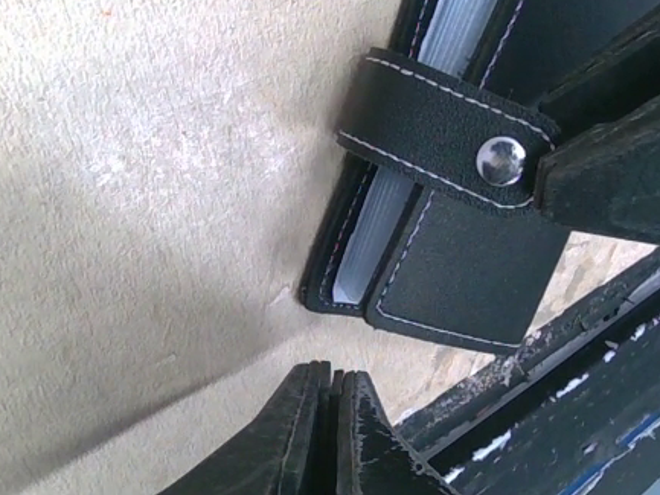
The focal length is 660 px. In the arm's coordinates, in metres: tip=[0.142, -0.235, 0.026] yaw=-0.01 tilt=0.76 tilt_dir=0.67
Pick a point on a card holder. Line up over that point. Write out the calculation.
Card holder: at (468, 262)
Where the gripper would land: (286, 344)
Offset right in the picture ≈ 0.044 m
Offset up in the picture ≈ 0.017 m
Picture right, in the arm's axes = (cos(yaw), sin(yaw)) = (cos(-0.01), sin(-0.01)) = (1.000, -0.010)
Picture up, in the arm's axes = (-sin(yaw), cos(yaw)) = (0.010, 1.000)
Move = offset right * picture right + offset up * picture up = 0.044 * (1.000, -0.010) + 0.017 * (0.010, 1.000) = (0.044, 0.017) m
New position = tip + move = (0.142, -0.235) + (0.044, 0.017) = (0.186, -0.218) m
Distance to move = sqrt(0.044^2 + 0.017^2) = 0.047 m
Lined up already (within 0.02 m)? 0.047 >= 0.02, so no
